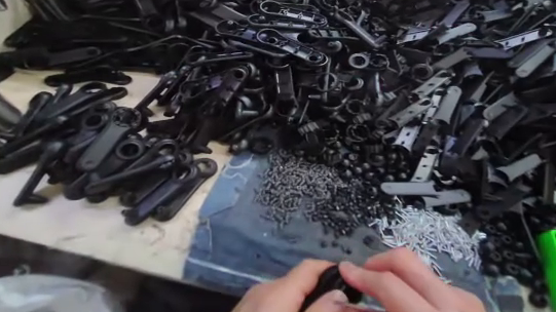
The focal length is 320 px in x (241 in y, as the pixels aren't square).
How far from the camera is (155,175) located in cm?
41.9

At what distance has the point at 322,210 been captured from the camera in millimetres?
425

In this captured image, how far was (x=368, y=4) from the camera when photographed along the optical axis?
479mm

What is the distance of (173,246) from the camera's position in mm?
403

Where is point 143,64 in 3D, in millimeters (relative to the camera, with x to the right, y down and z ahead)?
(-213, -184, 488)

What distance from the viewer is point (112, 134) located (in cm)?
38.4

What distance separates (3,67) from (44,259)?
1.899 ft

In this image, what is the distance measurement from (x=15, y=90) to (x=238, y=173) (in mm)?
350

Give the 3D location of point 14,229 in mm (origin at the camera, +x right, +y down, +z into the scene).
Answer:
(-266, 88, 396)

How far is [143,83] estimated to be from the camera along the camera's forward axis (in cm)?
48.7

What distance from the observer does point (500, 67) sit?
0.406 meters

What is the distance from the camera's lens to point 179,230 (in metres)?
0.410

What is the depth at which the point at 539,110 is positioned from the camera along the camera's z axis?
395 millimetres

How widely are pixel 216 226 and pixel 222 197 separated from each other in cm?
3.8

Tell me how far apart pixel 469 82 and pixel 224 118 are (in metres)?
0.340

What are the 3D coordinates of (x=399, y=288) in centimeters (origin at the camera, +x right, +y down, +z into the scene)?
(8.3, 11.1, 26.9)
